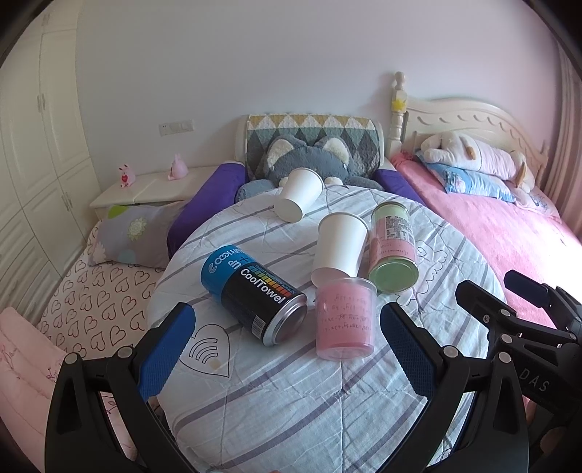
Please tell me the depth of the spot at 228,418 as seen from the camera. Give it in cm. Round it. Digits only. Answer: 15
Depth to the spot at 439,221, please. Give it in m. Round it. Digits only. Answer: 0.39
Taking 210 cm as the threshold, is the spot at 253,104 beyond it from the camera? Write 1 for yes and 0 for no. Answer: 0
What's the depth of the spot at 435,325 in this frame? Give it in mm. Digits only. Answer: 218
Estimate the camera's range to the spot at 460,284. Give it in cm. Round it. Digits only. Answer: 12
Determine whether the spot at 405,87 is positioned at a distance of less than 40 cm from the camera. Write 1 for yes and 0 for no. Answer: 0
